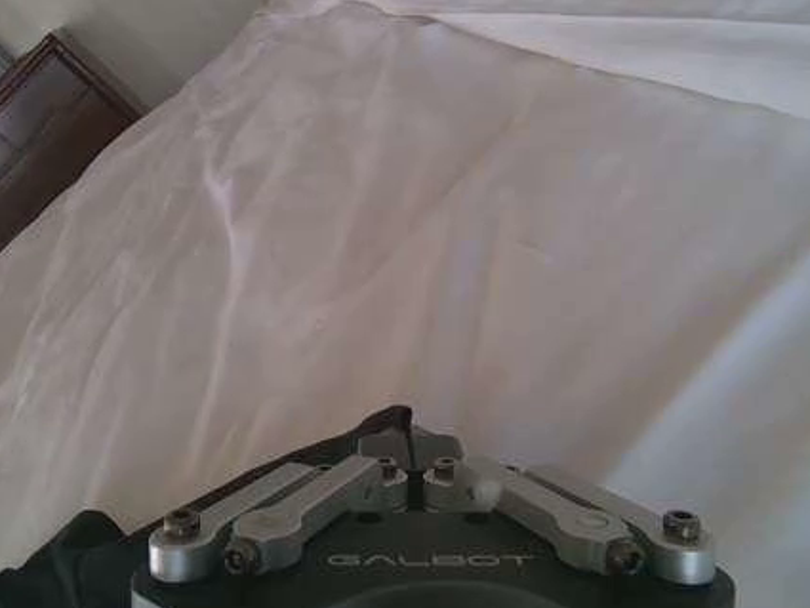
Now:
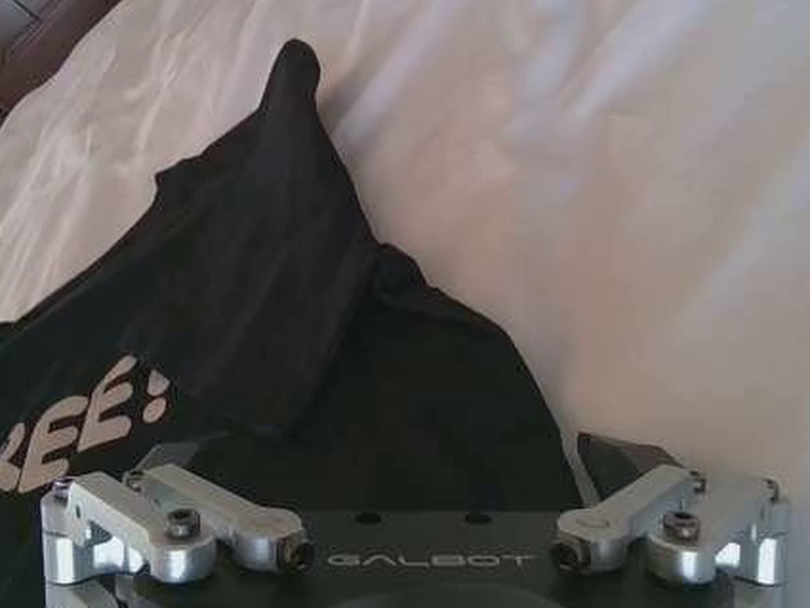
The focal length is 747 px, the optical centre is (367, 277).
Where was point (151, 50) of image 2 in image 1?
[23, 332]
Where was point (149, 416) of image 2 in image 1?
out of view
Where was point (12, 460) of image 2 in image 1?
out of view
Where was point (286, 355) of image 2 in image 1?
out of view
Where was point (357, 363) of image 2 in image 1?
out of view
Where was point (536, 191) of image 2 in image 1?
out of view
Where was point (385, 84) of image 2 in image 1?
hidden
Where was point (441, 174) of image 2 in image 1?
out of view
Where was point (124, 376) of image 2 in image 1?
out of view
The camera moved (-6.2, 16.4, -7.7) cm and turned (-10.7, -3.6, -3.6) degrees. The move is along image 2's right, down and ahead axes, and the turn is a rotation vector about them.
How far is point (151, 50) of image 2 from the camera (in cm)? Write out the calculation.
Same point in image 1: (23, 332)
Lens distortion: small
With the camera's turn undone = (23, 332) rotated by (10.7, 3.6, 3.6) degrees = (78, 173)
Disparity in y = 173 - 50 = 123 px
Pixels from centre = 173 - 277 = -104 px
Depth = (focal length * move down - pixels from centre * move ahead) / disparity = (747 * 16.4 - (-104) * (-7.7)) / 123 = (12250.8 - 800.8) / 123 = 11450 / 123 = 93.1 cm
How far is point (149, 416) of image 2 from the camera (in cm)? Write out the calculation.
Same point in image 1: out of view, so can't triangulate
Depth ≈ 35.4 cm
